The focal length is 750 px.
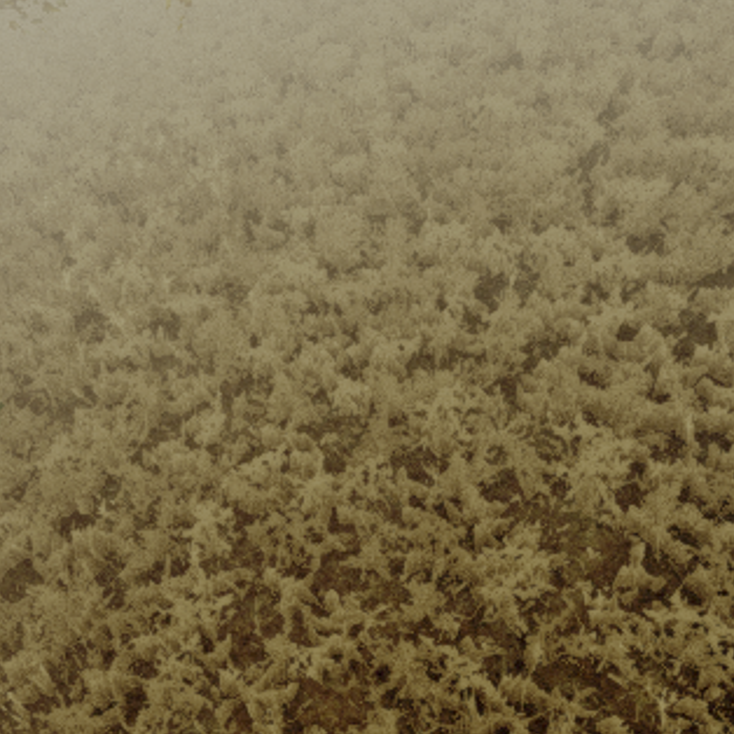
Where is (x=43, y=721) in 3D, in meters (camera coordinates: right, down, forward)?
(-2.59, 2.79, 5.86)

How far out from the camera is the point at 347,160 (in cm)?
990

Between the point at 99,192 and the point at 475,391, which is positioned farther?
the point at 99,192

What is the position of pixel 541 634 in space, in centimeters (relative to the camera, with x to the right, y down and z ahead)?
(125, 201, 634)

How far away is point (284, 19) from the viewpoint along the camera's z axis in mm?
13083

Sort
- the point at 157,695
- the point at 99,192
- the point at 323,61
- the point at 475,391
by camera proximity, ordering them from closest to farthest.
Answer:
the point at 157,695 → the point at 475,391 → the point at 99,192 → the point at 323,61

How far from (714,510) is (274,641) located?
12.7 feet

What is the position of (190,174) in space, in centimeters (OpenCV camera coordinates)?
(-239, -261, 961)

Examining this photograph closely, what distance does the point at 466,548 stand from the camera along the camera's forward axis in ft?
23.2

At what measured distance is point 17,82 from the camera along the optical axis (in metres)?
12.4

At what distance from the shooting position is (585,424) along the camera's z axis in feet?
23.1

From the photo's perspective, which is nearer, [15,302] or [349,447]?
[349,447]

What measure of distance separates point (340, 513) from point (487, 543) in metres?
1.30

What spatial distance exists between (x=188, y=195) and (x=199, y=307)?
234 cm

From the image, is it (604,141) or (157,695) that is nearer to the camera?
(157,695)

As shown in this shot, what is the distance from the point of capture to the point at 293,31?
42.9 ft

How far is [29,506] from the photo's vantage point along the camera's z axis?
686cm

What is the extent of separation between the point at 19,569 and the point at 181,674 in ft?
7.10

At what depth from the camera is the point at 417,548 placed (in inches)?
268

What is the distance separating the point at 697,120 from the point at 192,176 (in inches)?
262

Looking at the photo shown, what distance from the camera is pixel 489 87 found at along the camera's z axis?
35.6 ft

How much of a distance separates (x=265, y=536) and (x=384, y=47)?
30.8 feet

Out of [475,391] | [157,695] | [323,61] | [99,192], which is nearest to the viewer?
[157,695]
